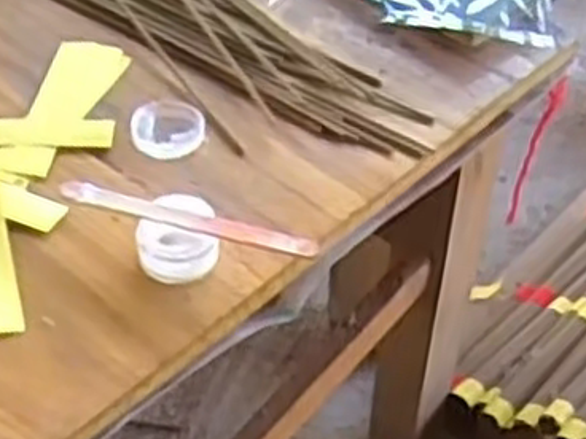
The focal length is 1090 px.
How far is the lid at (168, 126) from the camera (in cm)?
57.6
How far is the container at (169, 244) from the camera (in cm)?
51.0
